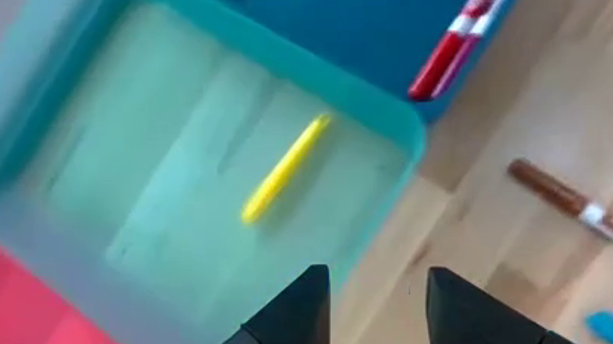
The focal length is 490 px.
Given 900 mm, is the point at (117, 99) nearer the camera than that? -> yep
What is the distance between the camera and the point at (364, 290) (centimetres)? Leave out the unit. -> 29
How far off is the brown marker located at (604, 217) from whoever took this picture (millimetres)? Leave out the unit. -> 262
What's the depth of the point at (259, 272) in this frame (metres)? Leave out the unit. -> 0.31
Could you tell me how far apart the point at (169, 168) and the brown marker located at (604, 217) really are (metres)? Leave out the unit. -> 0.27
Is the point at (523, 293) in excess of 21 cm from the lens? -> yep
